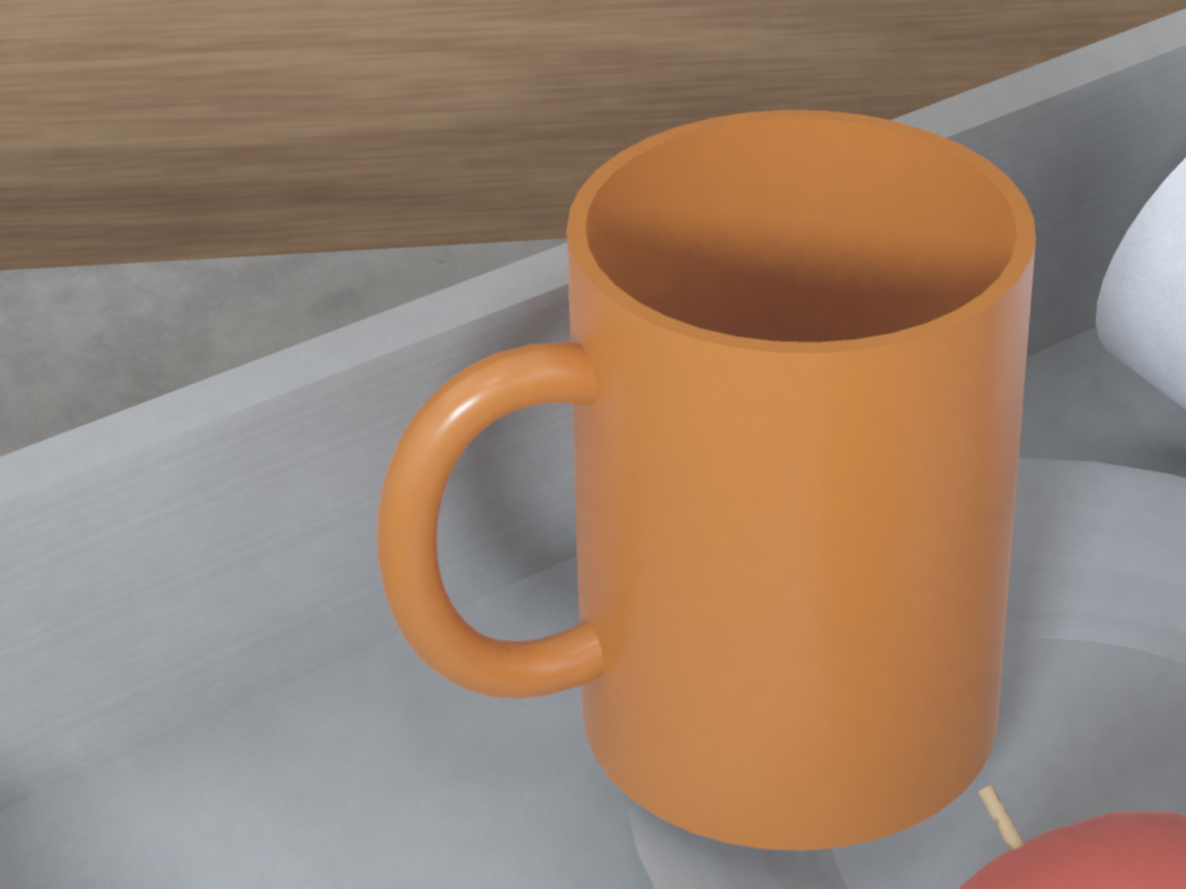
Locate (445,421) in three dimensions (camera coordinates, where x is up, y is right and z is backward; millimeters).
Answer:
(4, -23, -462)

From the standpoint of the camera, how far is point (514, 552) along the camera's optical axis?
0.578m

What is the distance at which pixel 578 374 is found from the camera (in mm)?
466

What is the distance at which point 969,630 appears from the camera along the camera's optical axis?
19.19 inches

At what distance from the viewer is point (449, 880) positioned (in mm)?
523

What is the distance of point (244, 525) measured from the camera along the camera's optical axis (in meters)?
0.525

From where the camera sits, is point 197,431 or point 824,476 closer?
point 824,476

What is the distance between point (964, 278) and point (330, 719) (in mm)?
149

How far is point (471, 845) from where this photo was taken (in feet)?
1.738

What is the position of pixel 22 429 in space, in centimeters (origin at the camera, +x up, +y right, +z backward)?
(0.3, -12.1, -61.6)

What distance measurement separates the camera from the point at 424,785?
54.0 cm

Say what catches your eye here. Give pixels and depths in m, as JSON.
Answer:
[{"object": "mug", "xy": [765, 475], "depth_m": 0.454}]

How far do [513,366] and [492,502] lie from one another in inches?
4.12

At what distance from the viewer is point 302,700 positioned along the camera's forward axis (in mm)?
555

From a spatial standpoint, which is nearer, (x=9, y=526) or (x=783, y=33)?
(x=9, y=526)

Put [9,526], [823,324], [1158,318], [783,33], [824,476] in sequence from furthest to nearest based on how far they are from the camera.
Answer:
[783,33] → [1158,318] → [823,324] → [9,526] → [824,476]

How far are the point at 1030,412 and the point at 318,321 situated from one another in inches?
6.25

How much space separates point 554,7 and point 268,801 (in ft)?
1.307
